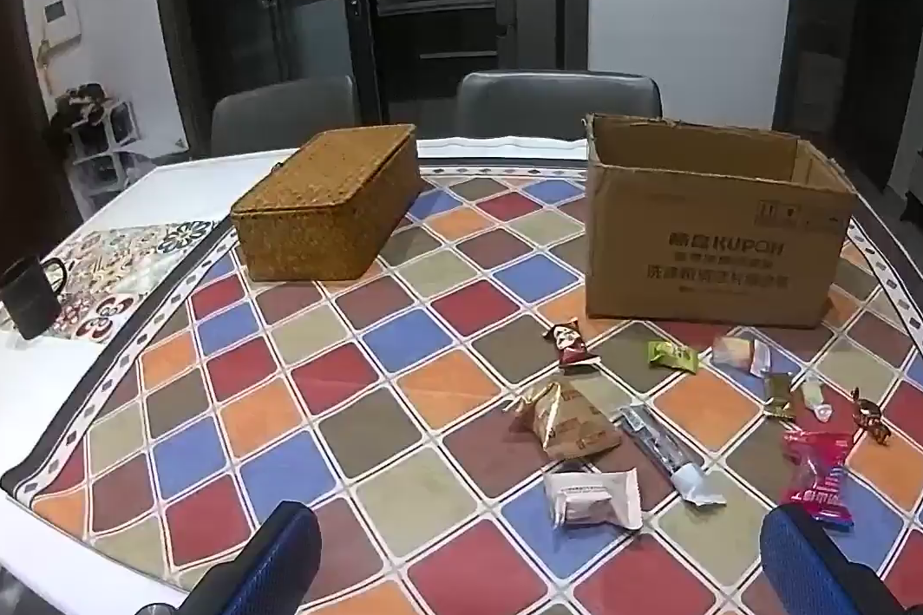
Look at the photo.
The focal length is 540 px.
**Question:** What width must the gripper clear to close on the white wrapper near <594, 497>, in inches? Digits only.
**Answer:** 1.3

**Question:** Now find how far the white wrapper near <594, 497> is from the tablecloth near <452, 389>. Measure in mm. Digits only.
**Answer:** 165

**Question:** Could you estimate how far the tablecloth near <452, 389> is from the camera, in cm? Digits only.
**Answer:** 43.1

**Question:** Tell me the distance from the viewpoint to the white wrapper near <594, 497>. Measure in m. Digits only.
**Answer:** 0.319

